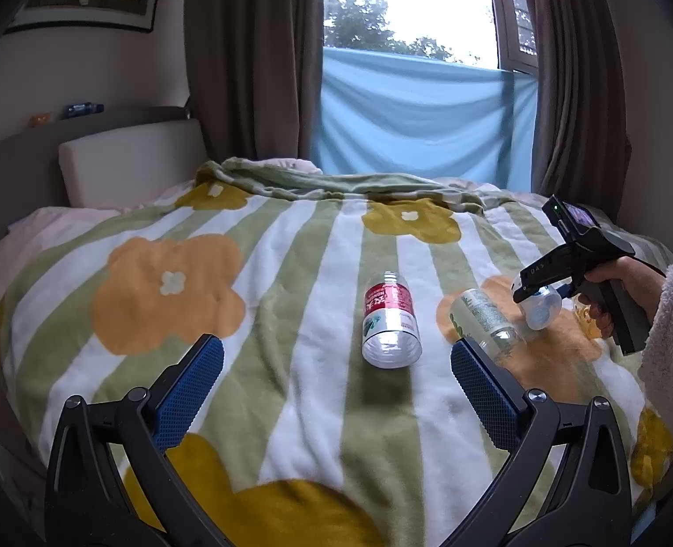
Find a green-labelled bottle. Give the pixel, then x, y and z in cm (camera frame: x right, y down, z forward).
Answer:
(484,319), at (16.7, 5.4, 27.2)

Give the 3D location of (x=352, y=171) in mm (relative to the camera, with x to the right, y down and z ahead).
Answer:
(70, -460, 1170)

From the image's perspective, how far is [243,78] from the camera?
0.816 meters

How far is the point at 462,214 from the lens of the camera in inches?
25.23

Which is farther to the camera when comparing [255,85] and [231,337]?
[255,85]

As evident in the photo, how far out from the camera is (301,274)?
447 mm

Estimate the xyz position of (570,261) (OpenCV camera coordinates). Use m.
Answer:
(0.246, -0.009, 0.206)

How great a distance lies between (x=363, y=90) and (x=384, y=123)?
0.583 feet

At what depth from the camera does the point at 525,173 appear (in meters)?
1.016

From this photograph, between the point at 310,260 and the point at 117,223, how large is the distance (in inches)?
15.89

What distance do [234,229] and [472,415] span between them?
1.653 feet

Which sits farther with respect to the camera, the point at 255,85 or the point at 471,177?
the point at 471,177

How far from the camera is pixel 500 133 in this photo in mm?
972

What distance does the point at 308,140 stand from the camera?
1.014m

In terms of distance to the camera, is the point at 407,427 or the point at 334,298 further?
the point at 334,298

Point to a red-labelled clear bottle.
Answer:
(389,321)

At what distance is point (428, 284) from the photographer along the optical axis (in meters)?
0.427

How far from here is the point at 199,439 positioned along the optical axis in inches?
7.52

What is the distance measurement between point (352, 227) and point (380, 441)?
0.454 metres
